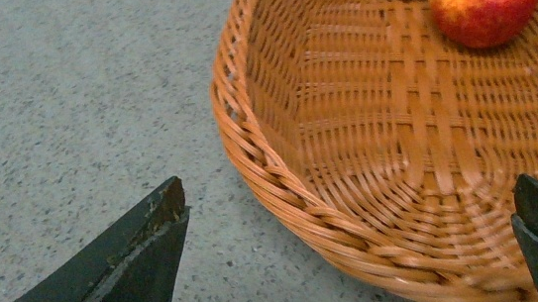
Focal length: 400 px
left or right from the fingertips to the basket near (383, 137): right
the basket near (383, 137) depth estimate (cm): 23.1
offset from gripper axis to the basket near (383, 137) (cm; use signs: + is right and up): 3.7, -6.6
